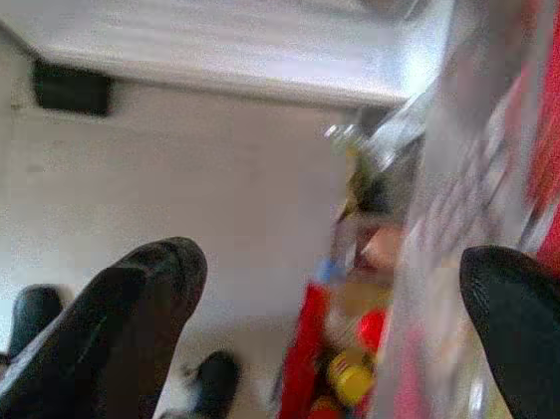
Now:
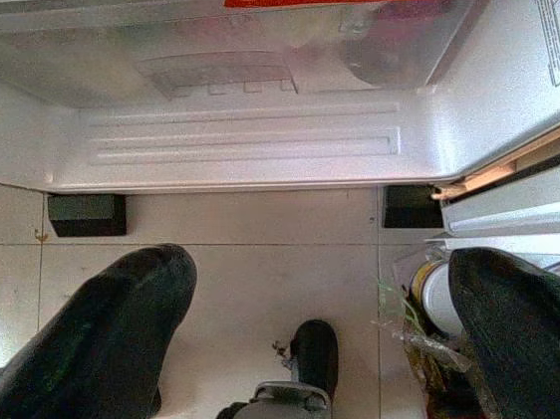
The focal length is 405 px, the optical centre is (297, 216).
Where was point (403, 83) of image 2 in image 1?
[389, 10]
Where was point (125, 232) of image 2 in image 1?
[105, 114]
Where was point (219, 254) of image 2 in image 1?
[197, 149]
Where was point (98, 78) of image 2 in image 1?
out of view
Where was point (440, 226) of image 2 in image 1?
hidden
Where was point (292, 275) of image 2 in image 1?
[262, 177]
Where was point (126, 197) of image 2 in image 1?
[112, 81]
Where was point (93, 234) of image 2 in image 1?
[72, 110]
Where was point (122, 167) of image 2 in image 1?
[123, 42]
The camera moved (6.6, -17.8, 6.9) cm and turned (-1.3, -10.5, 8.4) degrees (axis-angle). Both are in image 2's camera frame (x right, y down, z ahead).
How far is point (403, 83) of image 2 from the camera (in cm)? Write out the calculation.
Match in image 1: (389, 10)
Lens distortion: small
With the camera's turn undone = (389, 10) rotated by (1.3, 10.5, -8.4) degrees = (438, -31)
Disparity in y = -31 − 83 = -114 px
Pixels from centre = -31 − 216 = -247 px
Depth = (focal length × move down − pixels from centre × move ahead) / disparity = (405 × (-17.8) − (-247) × 6.9) / (-114) = (-7209 − (-1704.3)) / (-114) = -5504.7 / (-114) = 48.3 cm
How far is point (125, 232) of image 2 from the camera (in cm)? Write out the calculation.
Match in image 1: (105, 114)
Lens distortion: small
With the camera's turn undone = (105, 114) rotated by (1.3, 10.5, -8.4) degrees = (176, 134)
Disparity in y = 134 − 232 = -98 px
Pixels from centre = 134 − 216 = -82 px
Depth = (focal length × move down − pixels from centre × move ahead) / disparity = (405 × (-17.8) − (-82) × 6.9) / (-98) = (-7209 − (-565.8)) / (-98) = -6643.2 / (-98) = 67.8 cm
